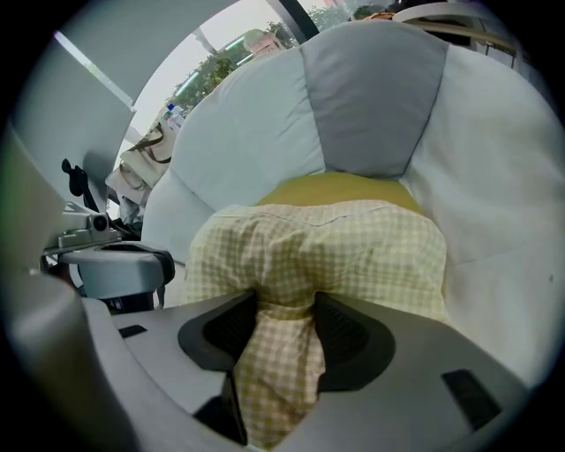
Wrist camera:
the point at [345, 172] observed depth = 195 millimetres
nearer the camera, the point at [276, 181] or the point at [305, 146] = the point at [305, 146]
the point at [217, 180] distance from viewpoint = 287 millimetres
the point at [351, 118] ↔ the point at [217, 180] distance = 292 millimetres
